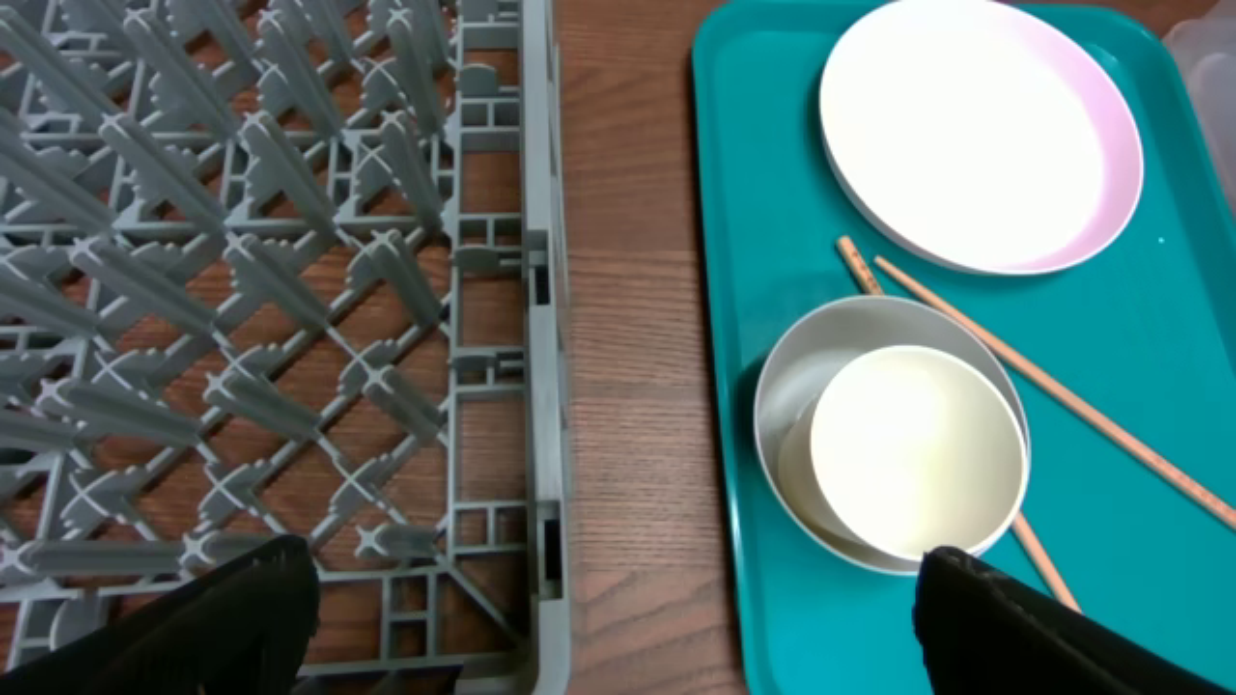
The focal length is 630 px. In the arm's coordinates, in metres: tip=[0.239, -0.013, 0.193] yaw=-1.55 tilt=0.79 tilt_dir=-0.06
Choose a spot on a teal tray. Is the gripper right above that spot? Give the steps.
Teal tray: at (734, 230)
Going straight down, the gripper lands at: (581, 565)
Offset right in the image ≈ 0.079 m
Offset up in the image ≈ 0.173 m
Image right, in the arm's axes = (cos(yaw), sin(yaw)) = (cos(-1.55), sin(-1.55)) = (0.021, -1.000)
Image up, in the arm's axes = (-sin(yaw), cos(yaw)) = (1.000, 0.021)
Move = offset right × image right + offset up × image up = 0.079 × (0.021, -1.000) + 0.173 × (1.000, 0.021) = (0.175, -0.075) m
New position = tip + move = (0.239, -0.013) + (0.175, -0.075) = (0.414, -0.088) m
Length of the move = √(0.175² + (-0.075)²) = 0.190 m
Lined up (within 0.02 m)? 0.190 ≥ 0.02, so no
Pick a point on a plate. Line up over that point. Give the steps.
Plate: at (976, 124)
Going straight down, the gripper lands at: (581, 565)
Offset right in the image ≈ 0.229 m
Offset up in the image ≈ 0.250 m
Image right, in the arm's axes = (cos(yaw), sin(yaw)) = (cos(-1.55), sin(-1.55)) = (0.021, -1.000)
Image up, in the arm's axes = (-sin(yaw), cos(yaw)) = (1.000, 0.021)
Move = offset right × image right + offset up × image up = 0.229 × (0.021, -1.000) + 0.250 × (1.000, 0.021) = (0.255, -0.224) m
New position = tip + move = (0.239, -0.013) + (0.255, -0.224) = (0.494, -0.237) m
Length of the move = √(0.255² + (-0.224)²) = 0.339 m
Lined up before moving (within 0.02 m)? 0.339 ≥ 0.02, so no
